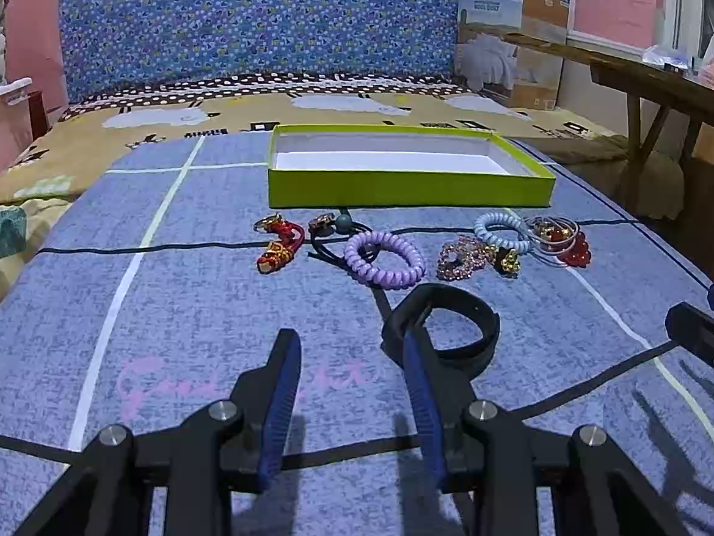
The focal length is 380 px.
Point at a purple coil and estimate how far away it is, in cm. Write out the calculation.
Pixel: (367, 272)
Edges: (344, 249), (424, 270)
Apparent size = sqrt((424 - 344)**2 + (270 - 249)**2) = 83 px
Physical size ~ 5.2 cm
Depth = focal length * physical size / apparent size = 380 * 5.2 / 83 = 23.8 cm
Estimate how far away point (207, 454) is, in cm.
6.2
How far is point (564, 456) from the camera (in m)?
0.063
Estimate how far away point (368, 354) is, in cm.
17.6
